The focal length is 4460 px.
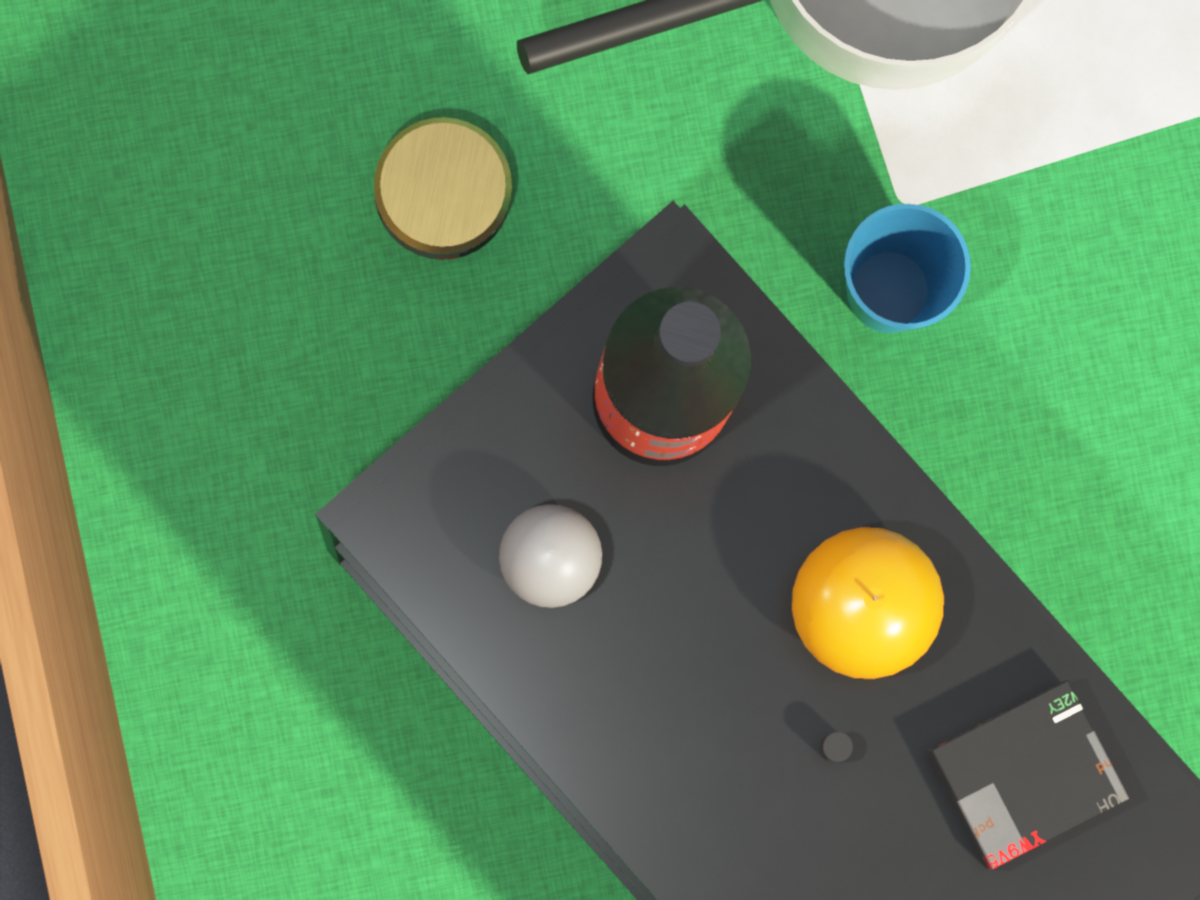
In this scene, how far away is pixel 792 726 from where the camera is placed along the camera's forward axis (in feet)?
8.138

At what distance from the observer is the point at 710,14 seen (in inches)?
106.24

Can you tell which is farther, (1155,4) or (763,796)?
(1155,4)

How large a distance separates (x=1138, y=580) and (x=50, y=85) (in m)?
0.744

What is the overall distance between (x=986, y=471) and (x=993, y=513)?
27 millimetres

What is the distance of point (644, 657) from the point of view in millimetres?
2481

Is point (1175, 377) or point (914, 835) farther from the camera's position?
point (1175, 377)

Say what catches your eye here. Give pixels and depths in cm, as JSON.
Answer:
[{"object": "cap", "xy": [836, 747], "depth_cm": 245.4}, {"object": "box", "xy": [1027, 774], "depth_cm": 245.5}]

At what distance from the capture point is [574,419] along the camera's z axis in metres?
2.493

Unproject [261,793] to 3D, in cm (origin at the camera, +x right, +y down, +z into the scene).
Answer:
(-20.8, 21.1, 274.0)

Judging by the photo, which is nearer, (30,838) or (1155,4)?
(1155,4)

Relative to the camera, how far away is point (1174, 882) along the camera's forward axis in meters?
2.480

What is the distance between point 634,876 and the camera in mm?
2600

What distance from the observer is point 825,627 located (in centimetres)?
242.0

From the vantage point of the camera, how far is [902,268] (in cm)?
278.2

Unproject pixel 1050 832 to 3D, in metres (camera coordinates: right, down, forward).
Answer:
(0.248, 0.210, 2.452)

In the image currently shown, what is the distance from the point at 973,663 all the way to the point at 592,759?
0.219m

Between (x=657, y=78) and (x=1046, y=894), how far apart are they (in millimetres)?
612
